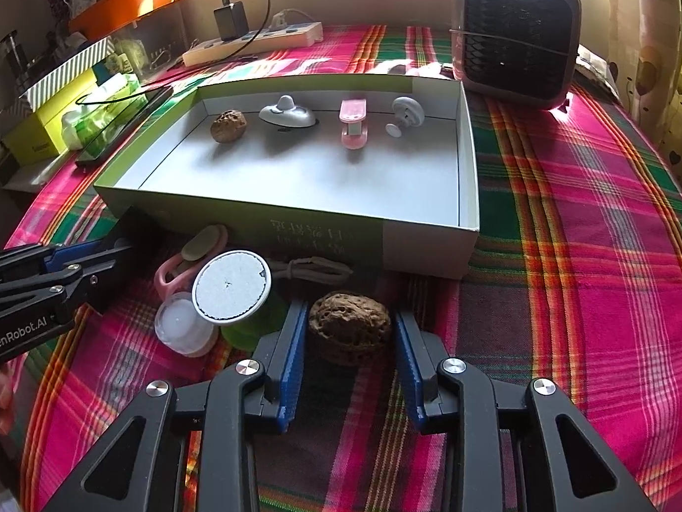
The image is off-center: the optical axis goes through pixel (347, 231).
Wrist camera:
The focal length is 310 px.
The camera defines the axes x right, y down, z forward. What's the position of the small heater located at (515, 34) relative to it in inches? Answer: (5.5, -6.4, 7.2)
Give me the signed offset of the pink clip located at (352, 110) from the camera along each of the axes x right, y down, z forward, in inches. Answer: (0.2, -3.2, 7.6)
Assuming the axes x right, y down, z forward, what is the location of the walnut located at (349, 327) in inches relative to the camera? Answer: (0.0, 1.3, 4.0)
